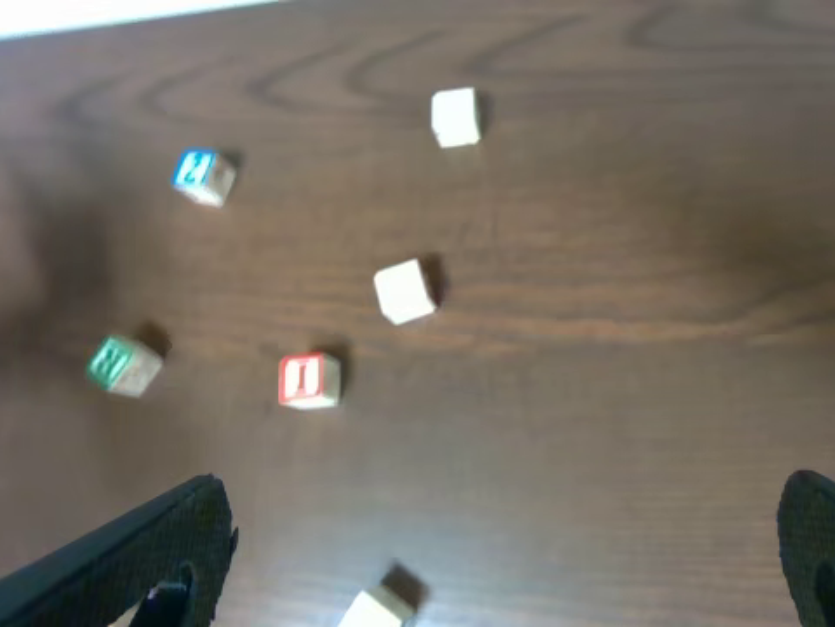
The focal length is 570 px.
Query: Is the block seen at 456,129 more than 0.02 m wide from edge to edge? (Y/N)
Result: Y.
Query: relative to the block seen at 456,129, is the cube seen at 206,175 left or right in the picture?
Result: left
